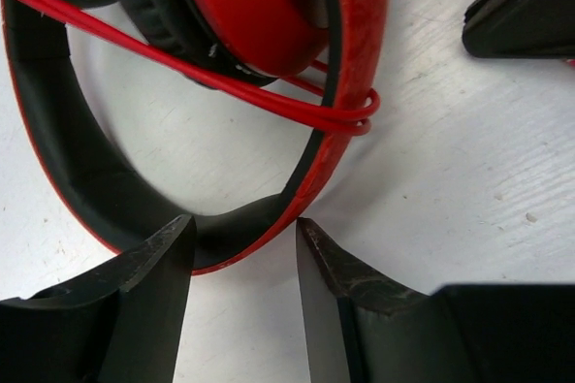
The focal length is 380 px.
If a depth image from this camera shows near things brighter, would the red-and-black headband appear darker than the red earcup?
yes
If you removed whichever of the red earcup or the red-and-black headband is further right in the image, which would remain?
the red-and-black headband
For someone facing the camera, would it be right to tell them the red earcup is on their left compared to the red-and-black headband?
yes
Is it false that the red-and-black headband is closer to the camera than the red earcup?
yes
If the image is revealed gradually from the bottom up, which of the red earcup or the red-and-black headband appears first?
the red-and-black headband
